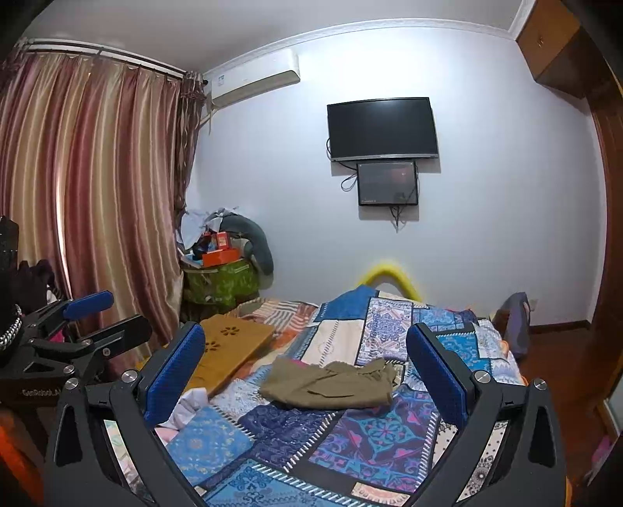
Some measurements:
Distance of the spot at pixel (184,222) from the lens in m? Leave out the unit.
1.92
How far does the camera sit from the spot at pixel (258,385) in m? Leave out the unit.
0.55
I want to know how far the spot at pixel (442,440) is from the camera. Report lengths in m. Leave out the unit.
0.29
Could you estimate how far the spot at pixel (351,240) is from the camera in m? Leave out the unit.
1.67
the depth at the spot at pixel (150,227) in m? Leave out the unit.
1.52
